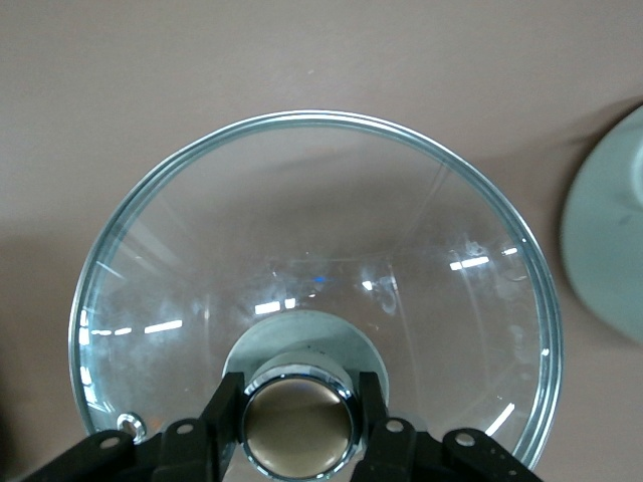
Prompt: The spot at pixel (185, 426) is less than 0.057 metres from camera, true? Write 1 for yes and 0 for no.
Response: 0

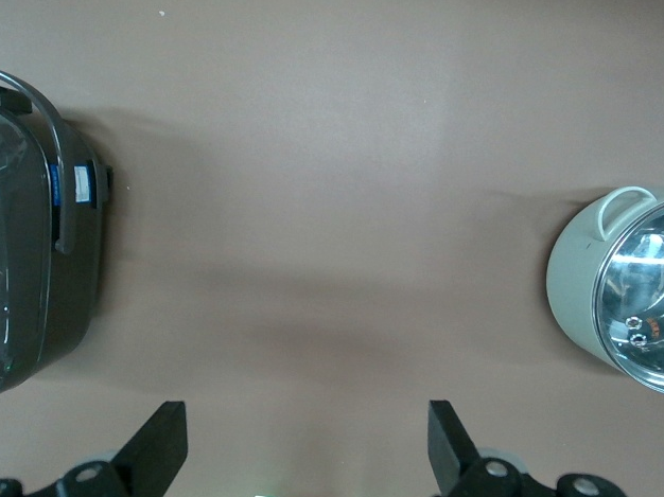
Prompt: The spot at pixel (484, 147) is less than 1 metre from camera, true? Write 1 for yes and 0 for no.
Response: 1

